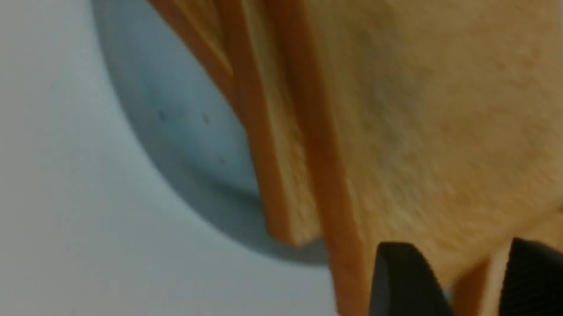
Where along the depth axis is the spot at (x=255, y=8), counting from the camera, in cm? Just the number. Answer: 15.5
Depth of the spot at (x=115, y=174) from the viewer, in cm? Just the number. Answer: 17.4
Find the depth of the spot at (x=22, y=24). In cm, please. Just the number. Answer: 15.6
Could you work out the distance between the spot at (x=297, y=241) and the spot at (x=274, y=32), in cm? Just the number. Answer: 6.4
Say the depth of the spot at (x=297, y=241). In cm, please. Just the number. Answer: 16.7
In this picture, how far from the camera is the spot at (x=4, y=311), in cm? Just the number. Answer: 15.9
